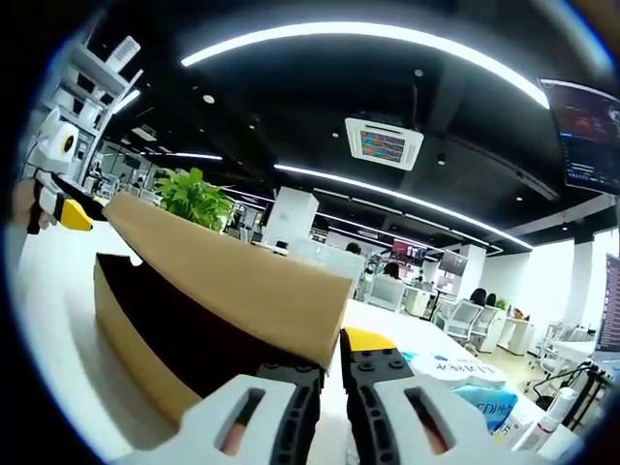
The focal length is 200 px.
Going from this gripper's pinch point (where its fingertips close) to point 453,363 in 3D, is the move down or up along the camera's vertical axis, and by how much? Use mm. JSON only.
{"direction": "down", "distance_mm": 66}

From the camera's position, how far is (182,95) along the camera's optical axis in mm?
2216

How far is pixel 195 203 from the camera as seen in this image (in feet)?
2.081

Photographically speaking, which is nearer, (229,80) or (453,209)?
(229,80)

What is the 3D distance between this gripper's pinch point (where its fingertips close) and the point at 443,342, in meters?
0.711

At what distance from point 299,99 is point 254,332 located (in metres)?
2.860

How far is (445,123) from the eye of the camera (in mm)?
1896

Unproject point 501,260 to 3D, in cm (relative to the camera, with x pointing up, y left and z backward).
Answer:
(-66.9, -492.7, -414.4)

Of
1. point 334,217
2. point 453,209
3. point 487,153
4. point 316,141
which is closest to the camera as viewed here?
point 487,153

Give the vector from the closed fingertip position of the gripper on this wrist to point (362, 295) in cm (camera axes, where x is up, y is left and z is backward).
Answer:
(-77.9, -49.8, -261.7)

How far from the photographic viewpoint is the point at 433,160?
8.738ft

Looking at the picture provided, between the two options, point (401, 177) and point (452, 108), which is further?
point (401, 177)

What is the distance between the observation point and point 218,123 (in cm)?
305.5

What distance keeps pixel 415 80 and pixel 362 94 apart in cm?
65.0

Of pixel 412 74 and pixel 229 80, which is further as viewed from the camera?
pixel 229 80

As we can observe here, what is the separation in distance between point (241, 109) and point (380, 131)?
2.198 metres

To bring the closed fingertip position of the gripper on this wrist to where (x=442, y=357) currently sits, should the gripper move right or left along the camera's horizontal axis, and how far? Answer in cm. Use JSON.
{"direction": "right", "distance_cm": 10.5}

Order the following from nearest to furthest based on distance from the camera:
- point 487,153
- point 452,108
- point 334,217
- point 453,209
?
point 452,108 < point 487,153 < point 453,209 < point 334,217

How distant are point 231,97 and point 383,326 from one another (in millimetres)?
3397

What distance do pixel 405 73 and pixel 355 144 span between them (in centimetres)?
129.0

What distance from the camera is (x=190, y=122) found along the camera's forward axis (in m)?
3.056

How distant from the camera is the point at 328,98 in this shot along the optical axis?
2.113m

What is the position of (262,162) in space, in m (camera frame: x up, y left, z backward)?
(1.753, 1.520, -4.433)

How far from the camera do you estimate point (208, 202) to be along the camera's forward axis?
680 mm

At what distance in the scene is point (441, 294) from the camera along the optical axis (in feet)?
10.818

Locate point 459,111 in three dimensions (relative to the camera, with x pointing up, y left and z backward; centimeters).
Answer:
(140.7, -150.4, -161.2)

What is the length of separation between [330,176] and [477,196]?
298.0cm
